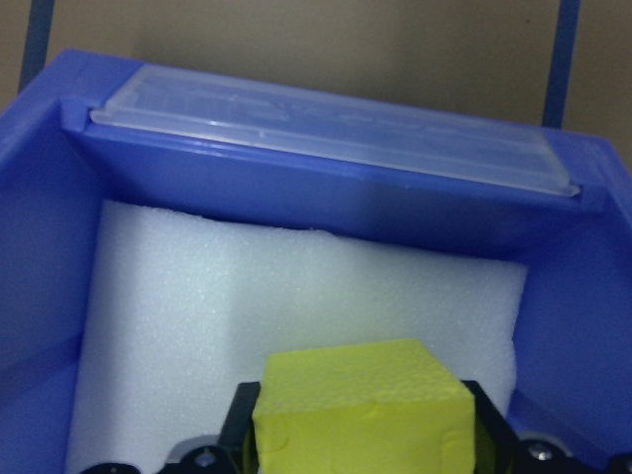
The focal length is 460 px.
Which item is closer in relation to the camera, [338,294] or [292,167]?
[292,167]

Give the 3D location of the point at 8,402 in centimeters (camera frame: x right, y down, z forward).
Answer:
(-9.2, 5.0, 13.8)

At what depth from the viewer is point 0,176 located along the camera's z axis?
12.1 cm

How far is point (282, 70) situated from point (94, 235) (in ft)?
0.36

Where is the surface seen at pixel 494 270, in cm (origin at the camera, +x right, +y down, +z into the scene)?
(7.3, 1.4, 18.9)

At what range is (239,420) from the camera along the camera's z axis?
126 millimetres

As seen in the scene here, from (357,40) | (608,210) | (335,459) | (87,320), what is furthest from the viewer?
(357,40)

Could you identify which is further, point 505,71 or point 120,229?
point 505,71

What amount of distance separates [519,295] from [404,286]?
0.05m

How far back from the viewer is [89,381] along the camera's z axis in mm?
180

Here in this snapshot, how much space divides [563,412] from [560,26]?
0.18 meters

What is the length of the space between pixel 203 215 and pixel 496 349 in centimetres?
13.3

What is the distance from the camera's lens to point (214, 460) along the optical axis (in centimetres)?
10.5

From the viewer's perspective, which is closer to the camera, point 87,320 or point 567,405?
point 567,405

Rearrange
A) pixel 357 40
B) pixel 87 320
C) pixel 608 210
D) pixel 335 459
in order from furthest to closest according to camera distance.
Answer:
pixel 357 40, pixel 87 320, pixel 608 210, pixel 335 459

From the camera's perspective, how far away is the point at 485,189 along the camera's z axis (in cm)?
15.2

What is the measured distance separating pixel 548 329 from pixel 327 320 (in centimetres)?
8.3

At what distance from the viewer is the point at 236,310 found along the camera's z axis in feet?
0.60

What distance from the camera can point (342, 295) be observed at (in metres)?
0.19

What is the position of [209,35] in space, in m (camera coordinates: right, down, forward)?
(-0.049, -0.093, 0.213)

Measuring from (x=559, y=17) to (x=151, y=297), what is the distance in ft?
0.74

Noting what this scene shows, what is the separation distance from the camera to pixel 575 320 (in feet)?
0.52

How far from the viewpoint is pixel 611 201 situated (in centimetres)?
14.9
